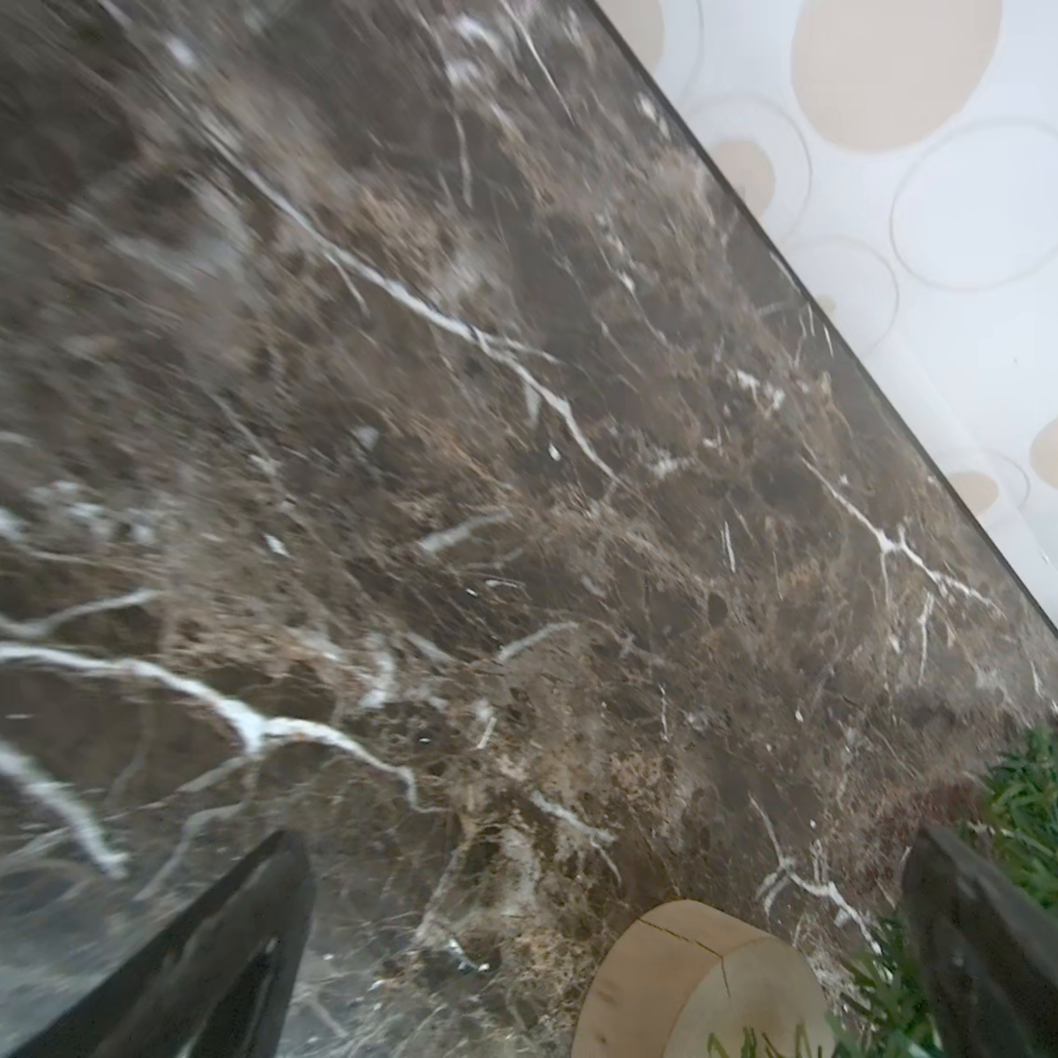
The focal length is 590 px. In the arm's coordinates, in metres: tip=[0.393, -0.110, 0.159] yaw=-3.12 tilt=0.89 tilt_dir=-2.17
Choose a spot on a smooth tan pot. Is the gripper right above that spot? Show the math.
Smooth tan pot: at (696, 975)
Spot straight below the gripper: (365, 758)
Gap right in the picture ≈ 0.119 m
Gap up in the picture ≈ -0.081 m
Picture right, in the arm's axes = (cos(yaw), sin(yaw)) = (cos(-3.12), sin(-3.12)) = (-1.000, -0.022)
Picture up, in the arm's axes = (-sin(yaw), cos(yaw)) = (0.022, -1.000)
Move = gap right · picture right + gap up · picture up = 0.119 · (-1.000, -0.022) + (-0.081) · (0.022, -1.000) = (-0.121, 0.078) m
Target = tip + move = (0.393, -0.110) + (-0.121, 0.078) = (0.272, -0.032) m
Distance to move = √((-0.121)² + 0.078²) = 0.144 m
Lined up (within 0.02 m)? 0.144 ≥ 0.02, so no
